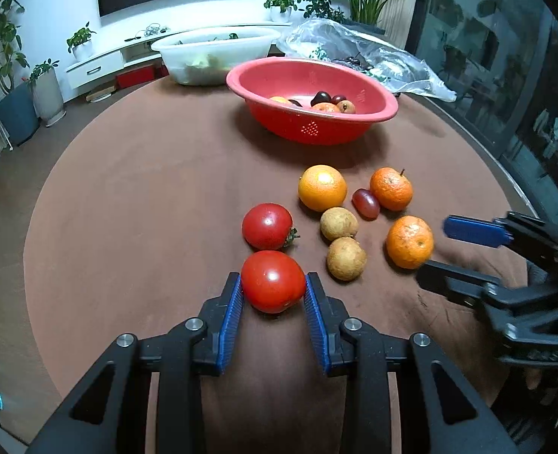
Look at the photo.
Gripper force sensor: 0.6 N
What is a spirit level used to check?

A spirit level checks whether a surface is perfectly horizontal or vertical.

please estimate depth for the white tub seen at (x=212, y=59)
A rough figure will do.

0.27 metres.

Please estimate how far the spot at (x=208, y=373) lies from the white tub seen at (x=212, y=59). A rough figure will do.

approx 0.37 metres

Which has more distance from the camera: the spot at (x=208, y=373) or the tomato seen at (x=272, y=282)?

The tomato seen at (x=272, y=282), I'd say.

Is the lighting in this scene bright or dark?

Bright

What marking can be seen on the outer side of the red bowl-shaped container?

It has a cluster of small holes in its side.

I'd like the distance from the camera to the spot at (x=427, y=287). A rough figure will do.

I'd say 0.11 metres.

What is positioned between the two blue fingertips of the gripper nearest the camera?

A shiny red tomato is between the two blue fingertips.

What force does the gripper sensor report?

0.6 N

